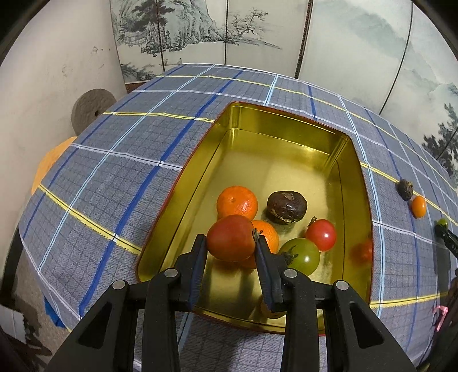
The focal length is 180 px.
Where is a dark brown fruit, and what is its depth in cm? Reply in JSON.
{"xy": [287, 206], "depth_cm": 15.1}
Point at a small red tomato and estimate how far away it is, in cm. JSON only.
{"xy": [321, 235], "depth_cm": 13.9}
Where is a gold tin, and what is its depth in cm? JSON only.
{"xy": [286, 120], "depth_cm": 21.5}
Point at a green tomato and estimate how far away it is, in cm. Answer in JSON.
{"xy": [303, 255], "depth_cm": 12.1}
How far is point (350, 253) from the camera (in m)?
0.14
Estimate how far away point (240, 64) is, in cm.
83.4
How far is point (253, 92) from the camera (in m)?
0.34
